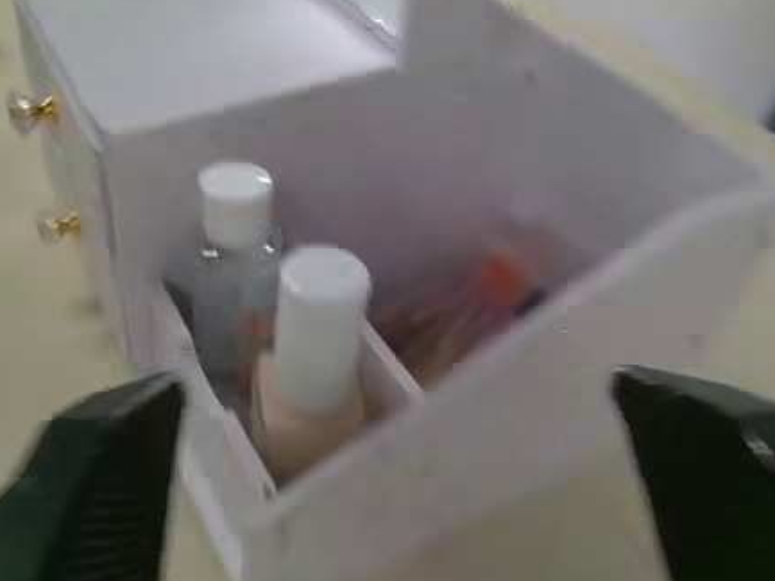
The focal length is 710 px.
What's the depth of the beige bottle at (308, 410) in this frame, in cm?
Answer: 20.3 cm.
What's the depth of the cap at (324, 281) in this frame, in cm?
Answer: 18.4 cm.
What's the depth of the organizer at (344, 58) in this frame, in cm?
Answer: 26.3 cm.
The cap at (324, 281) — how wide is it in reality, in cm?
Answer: 2.3 cm.
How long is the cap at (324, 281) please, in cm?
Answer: 4.8 cm.
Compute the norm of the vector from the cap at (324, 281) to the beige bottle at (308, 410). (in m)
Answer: 0.041 m.
